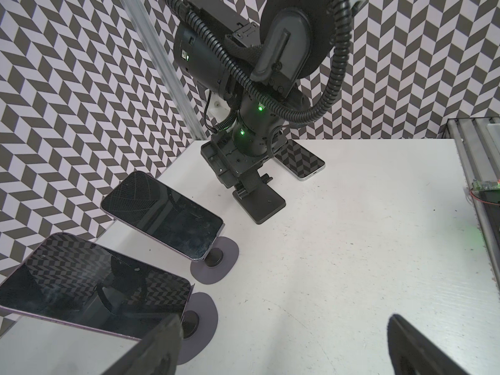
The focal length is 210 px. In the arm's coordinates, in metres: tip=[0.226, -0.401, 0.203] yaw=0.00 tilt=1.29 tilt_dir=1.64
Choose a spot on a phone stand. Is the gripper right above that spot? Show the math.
Phone stand: at (199, 317)
Where the gripper would land: below the picture
Gap right in the picture ≈ -0.160 m
Gap up in the picture ≈ 0.082 m
Picture right, in the arm's axes = (cos(yaw), sin(yaw)) = (cos(0.00), sin(0.00)) = (1.000, 0.000)
Picture up, in the arm's axes = (-sin(yaw), cos(yaw)) = (0.000, 1.000)
Move = gap right * picture right + gap up * picture up = -0.160 * (1.000, 0.000) + 0.082 * (0.000, 1.000) = (-0.160, 0.082) m
Goal = tip + move = (0.226, -0.401) + (-0.160, 0.082) = (0.066, -0.319) m
Distance to move = sqrt((-0.160)^2 + 0.082^2) = 0.180 m
Lined up (within 0.02 m)? 0.180 >= 0.02, so no
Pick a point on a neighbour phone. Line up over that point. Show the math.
Neighbour phone: at (304, 164)
Where the gripper would land: below the picture
Gap right in the picture ≈ 0.020 m
Gap up in the picture ≈ 0.357 m
Picture right, in the arm's axes = (cos(yaw), sin(yaw)) = (cos(0.00), sin(0.00)) = (1.000, 0.000)
Picture up, in the arm's axes = (-sin(yaw), cos(yaw)) = (0.000, 1.000)
Move = gap right * picture right + gap up * picture up = 0.020 * (1.000, 0.000) + 0.357 * (0.000, 1.000) = (0.020, 0.357) m
Goal = tip + move = (0.226, -0.401) + (0.020, 0.357) = (0.246, -0.044) m
Distance to move = sqrt(0.020^2 + 0.357^2) = 0.358 m
Already lined up (within 0.02 m)? 0.358 >= 0.02, so no
